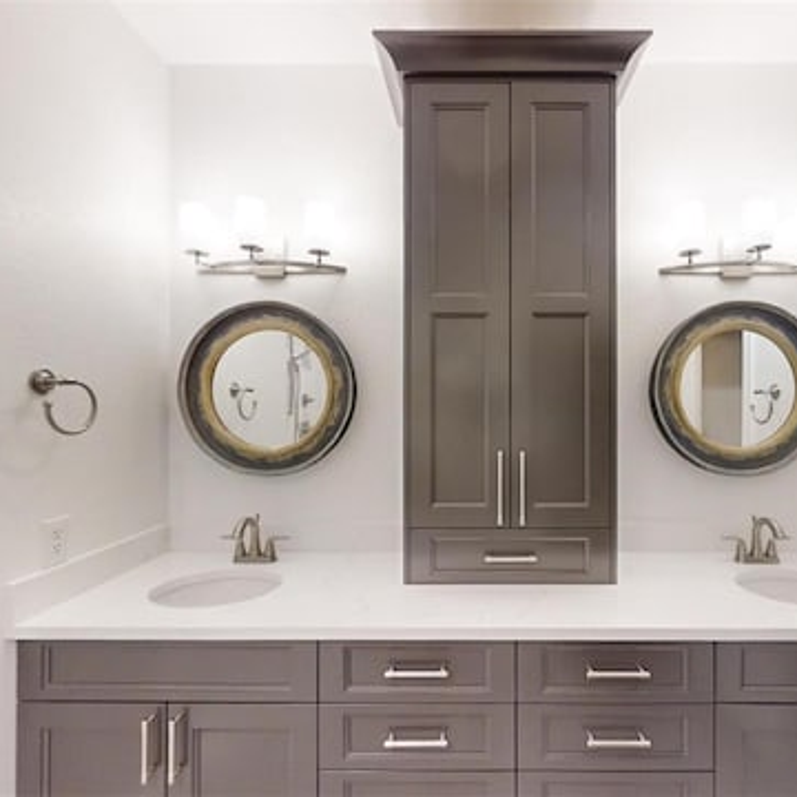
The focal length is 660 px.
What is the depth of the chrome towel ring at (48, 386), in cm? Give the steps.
Edge pixels: (30, 392), (95, 392)
True size: about 16.4 cm
Apparent size = 95 - 30 = 65 px
Depth = focal length * true size / apparent size = 660 * 16.4 / 65 = 166.5 cm
